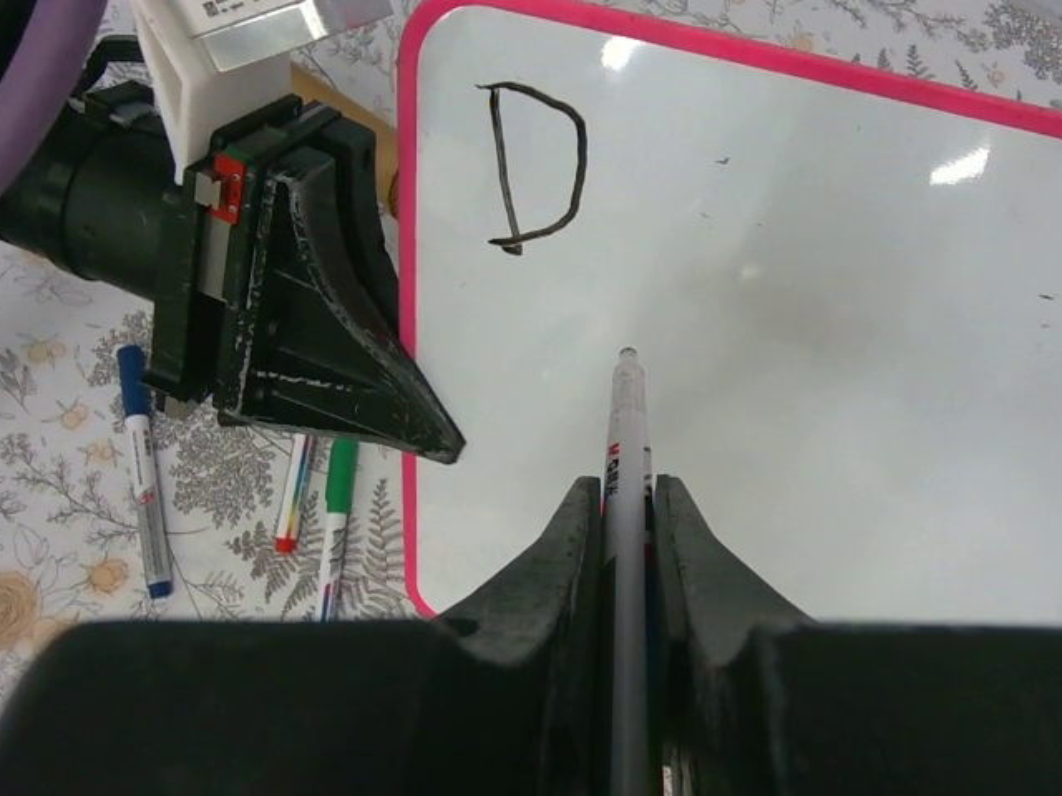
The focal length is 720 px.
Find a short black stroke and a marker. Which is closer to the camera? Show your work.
Short black stroke: pixel (510, 244), depth ≈ 24.6 cm
Marker: pixel (140, 496), depth ≈ 37.6 cm
Compare the depths: 24.6 < 37.6
Closer to the camera: short black stroke
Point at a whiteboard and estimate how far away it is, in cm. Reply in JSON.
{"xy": [969, 315], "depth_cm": 22.9}
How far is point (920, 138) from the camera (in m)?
0.209
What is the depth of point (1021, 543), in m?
0.260
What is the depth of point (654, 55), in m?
0.213
